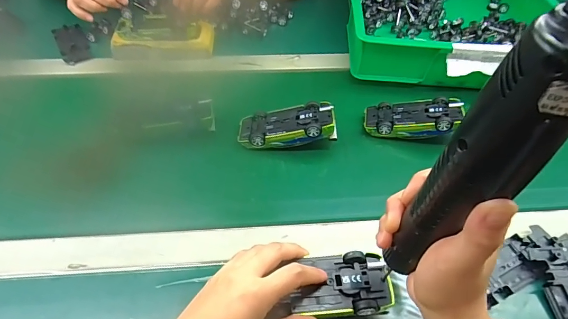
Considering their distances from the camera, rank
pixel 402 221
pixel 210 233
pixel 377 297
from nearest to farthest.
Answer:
1. pixel 402 221
2. pixel 377 297
3. pixel 210 233

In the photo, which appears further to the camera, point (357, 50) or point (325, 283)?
point (357, 50)

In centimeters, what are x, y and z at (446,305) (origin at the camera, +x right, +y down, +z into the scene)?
(10.1, 9.1, 22.3)

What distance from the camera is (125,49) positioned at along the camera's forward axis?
60.7 cm

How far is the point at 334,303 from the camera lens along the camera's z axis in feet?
0.99

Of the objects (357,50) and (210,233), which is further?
(357,50)

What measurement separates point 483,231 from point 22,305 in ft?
1.30

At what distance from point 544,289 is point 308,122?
1.030 ft

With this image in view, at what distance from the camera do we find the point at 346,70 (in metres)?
0.60

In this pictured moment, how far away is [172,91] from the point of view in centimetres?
55.7

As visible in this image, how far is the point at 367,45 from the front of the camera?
54.4 centimetres

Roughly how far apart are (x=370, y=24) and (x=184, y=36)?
0.35 metres

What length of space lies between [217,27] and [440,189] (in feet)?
1.95

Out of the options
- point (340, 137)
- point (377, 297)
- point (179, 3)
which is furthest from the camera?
point (179, 3)

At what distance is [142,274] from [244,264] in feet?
0.45

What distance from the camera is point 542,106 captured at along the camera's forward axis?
14.1cm

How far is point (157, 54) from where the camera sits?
1.968ft

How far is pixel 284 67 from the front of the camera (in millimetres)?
614

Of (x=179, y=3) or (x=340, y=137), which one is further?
(x=179, y=3)

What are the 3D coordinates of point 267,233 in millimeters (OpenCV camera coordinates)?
(-19, 83, 402)

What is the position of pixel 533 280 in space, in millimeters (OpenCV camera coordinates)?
(260, 127, 372)

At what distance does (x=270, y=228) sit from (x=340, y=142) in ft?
0.58

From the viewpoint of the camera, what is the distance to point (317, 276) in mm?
299
